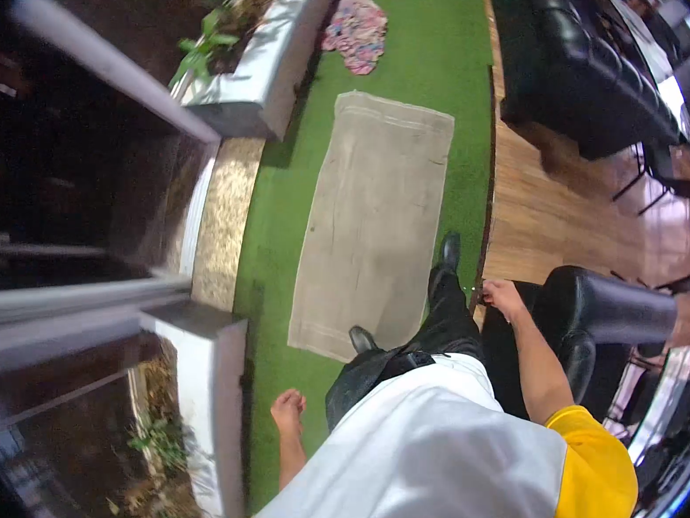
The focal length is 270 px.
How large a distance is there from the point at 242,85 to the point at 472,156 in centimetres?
115.6

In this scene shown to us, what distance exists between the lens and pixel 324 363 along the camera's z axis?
1288mm

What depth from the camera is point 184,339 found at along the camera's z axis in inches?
36.05

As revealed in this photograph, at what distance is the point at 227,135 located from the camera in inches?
50.29

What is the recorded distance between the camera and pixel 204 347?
0.922 meters

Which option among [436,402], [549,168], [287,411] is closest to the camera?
[436,402]

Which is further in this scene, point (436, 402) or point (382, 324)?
point (382, 324)

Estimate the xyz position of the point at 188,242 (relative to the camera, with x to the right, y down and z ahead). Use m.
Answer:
(-0.891, -0.089, 1.362)

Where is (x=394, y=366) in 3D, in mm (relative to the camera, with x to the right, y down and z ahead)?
(93, 205, 481)

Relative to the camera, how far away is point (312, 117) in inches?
51.78

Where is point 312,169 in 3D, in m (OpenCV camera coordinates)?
(-0.169, -0.458, 1.334)

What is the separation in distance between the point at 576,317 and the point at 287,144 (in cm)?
145.3

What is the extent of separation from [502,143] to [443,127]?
36.3cm

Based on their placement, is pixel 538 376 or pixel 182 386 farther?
pixel 182 386

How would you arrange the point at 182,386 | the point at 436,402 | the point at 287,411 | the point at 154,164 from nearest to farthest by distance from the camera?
the point at 436,402, the point at 287,411, the point at 182,386, the point at 154,164

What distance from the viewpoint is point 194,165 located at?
1390 mm

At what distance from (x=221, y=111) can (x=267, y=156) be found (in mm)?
360

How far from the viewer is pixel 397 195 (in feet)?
4.304

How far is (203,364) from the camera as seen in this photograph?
922 millimetres

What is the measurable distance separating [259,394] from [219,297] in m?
0.579

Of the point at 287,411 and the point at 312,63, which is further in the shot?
the point at 312,63

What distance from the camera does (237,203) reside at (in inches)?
52.57

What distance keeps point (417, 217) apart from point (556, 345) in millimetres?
900
